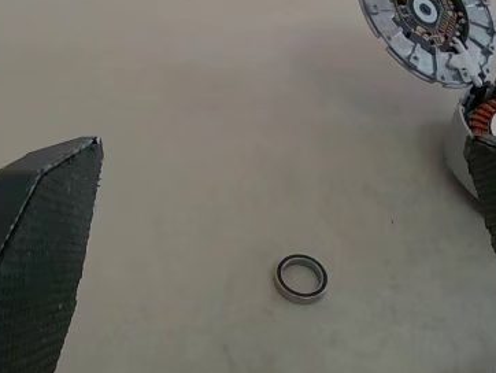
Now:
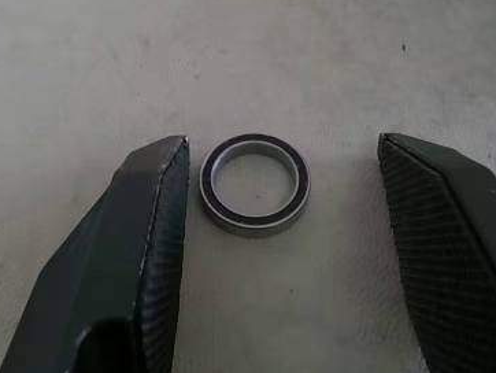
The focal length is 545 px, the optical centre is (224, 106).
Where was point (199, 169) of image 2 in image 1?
[275, 265]
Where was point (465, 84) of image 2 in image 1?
[415, 245]
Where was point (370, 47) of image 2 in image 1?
[366, 217]
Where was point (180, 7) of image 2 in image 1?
[263, 179]
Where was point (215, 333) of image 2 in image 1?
[281, 344]
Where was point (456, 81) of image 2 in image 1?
[411, 243]
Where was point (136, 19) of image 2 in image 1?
[239, 183]
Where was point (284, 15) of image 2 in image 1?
[320, 193]
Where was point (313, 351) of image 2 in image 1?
[327, 358]
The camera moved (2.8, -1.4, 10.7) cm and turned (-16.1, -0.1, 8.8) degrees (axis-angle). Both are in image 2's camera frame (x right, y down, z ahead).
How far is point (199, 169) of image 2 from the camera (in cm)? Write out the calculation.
Same point in image 1: (275, 265)
Lens distortion: small
Without the rotation = (275, 265) rotated by (16.1, 0.1, -8.8) degrees = (285, 99)
Parallax in x = 285 - 199 = 86 px
Pixels from centre = 285 - 224 = 61 px
Depth = (focal length * move right - pixels from centre * move ahead) / parallax = (545 * 2.8 - 61 * 10.7) / 86 = (1526 - 652.7) / 86 = 873.3 / 86 = 10.2 cm
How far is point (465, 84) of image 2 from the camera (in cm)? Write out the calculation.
Same point in image 1: (415, 245)
Lens distortion: small
Without the rotation = (415, 245) rotated by (16.1, 0.1, -8.8) degrees = (419, 60)
Parallax in x = 419 - 465 = -46 px
Pixels from centre = 419 - 224 = 195 px
Depth = (focal length * move right - pixels from centre * move ahead) / parallax = (545 * 2.8 - 195 * 10.7) / (-46) = (1526 - 2086.5) / (-46) = -560.5 / (-46) = 12.2 cm
